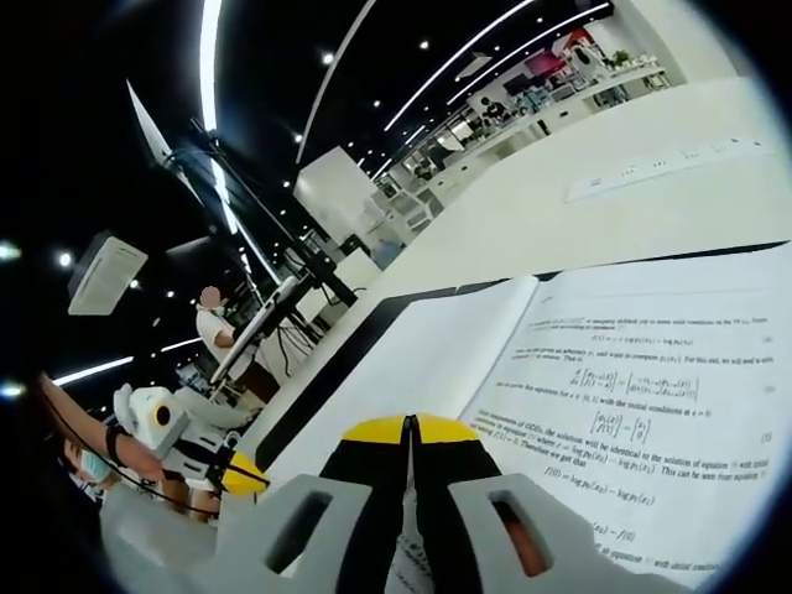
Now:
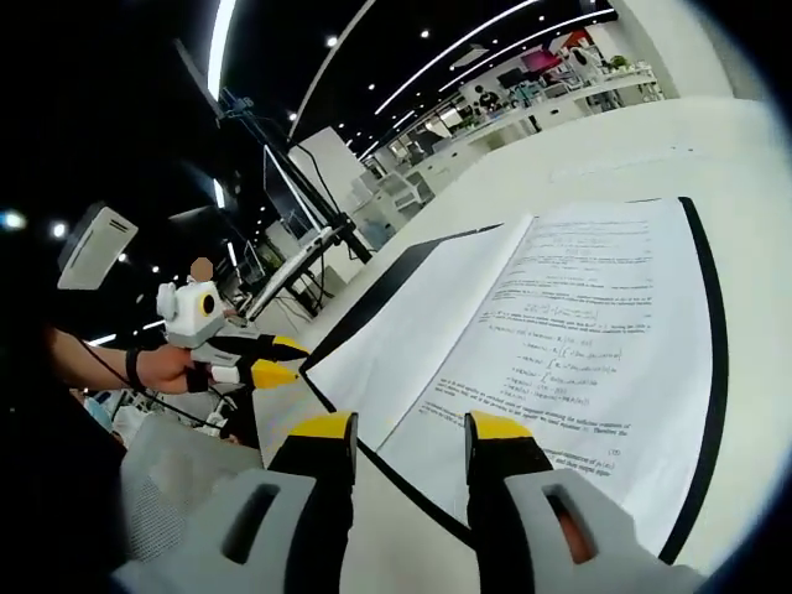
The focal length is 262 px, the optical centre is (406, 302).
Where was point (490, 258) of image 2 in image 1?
[452, 365]
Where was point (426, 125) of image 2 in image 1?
[438, 139]
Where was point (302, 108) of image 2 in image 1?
[307, 129]
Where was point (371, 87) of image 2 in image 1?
[377, 103]
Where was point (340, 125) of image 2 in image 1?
[350, 144]
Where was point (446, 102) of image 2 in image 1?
[455, 114]
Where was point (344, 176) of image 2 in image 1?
[355, 196]
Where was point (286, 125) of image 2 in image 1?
[292, 148]
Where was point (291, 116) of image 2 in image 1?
[297, 138]
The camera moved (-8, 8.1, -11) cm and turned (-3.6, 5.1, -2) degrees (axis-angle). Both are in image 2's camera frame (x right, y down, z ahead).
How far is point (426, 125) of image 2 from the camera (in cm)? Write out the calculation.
Match in image 1: (438, 139)
Lens distortion: too large to triangulate
Estimated depth ≈ 465.3 cm
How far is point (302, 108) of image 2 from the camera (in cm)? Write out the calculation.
Match in image 1: (307, 129)
Lens distortion: too large to triangulate
Estimated depth ≈ 291.5 cm
